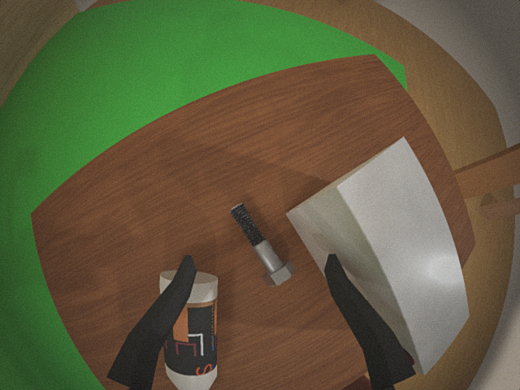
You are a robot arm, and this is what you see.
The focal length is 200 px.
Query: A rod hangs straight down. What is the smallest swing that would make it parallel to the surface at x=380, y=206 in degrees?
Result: 90°
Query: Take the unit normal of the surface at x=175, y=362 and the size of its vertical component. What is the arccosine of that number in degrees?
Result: 19°
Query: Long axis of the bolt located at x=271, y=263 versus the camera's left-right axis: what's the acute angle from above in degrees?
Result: 57°
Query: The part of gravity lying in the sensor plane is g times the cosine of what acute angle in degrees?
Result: 78°
